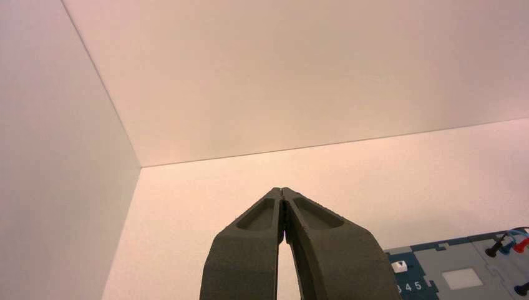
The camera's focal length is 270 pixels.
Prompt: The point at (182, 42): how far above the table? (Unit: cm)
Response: About 30.6 centimetres

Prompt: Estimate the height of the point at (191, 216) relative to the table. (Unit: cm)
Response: About 0.0 centimetres

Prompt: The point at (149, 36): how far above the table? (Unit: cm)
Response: About 32.4 centimetres

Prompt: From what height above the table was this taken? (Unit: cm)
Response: About 50.3 centimetres

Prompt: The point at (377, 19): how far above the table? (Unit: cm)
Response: About 31.2 centimetres

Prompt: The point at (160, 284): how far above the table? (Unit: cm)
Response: About 0.0 centimetres

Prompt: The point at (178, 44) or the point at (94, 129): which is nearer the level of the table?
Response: The point at (94, 129)

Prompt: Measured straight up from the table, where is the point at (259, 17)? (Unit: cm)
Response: About 33.7 centimetres

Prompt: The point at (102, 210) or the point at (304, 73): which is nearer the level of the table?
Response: The point at (102, 210)

